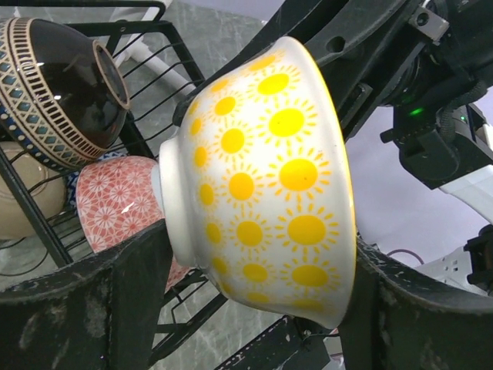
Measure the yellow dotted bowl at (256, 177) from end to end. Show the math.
True size ≈ 8.6 cm
Endpoints: (239, 68), (274, 311)
Size in pixels = √((274 - 239)² + (311 - 68)²) = 246 px
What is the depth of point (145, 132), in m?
0.58
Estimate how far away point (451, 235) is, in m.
0.78
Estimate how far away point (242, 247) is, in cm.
10.3
